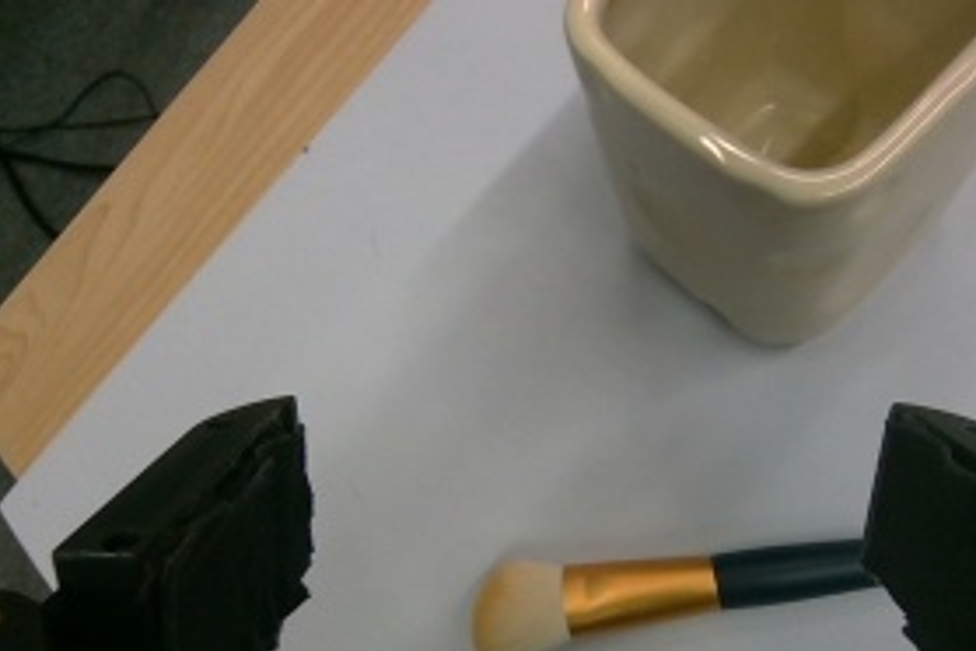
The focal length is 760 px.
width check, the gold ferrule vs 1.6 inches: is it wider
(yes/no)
No
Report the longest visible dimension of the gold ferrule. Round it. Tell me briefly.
2 inches.
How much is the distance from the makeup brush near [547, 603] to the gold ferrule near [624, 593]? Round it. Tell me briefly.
Roughly 1 inch in a straight line.
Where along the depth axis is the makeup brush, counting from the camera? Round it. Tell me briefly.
9 inches from the camera.
